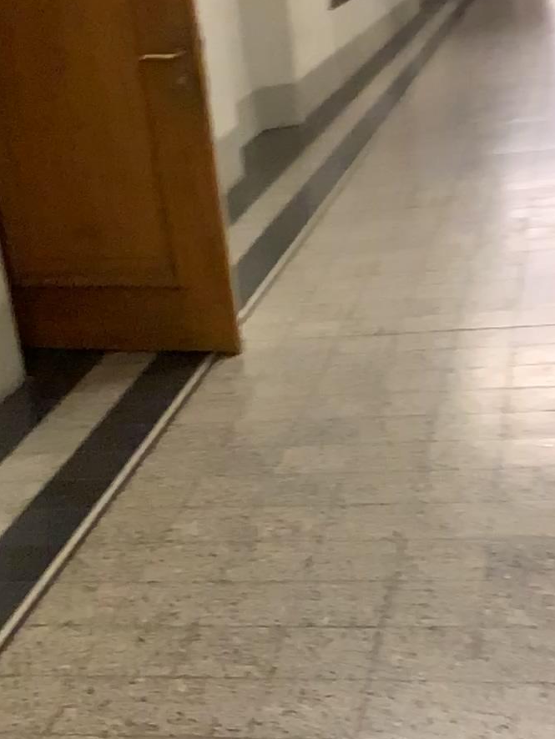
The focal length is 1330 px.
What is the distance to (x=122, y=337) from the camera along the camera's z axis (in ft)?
15.7

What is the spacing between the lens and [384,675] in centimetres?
256

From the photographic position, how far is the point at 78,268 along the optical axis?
15.5ft

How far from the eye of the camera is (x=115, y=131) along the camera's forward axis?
4.49 m

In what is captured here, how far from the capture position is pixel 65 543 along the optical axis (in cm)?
327

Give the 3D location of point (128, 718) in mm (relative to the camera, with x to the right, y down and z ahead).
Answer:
(-286, 668, 2511)

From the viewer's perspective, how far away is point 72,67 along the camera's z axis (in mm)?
4484

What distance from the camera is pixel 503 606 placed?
9.04 ft

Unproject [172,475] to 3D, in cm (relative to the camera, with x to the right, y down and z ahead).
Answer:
(-29, 29, 363)

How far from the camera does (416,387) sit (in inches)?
160

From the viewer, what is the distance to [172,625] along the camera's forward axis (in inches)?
111
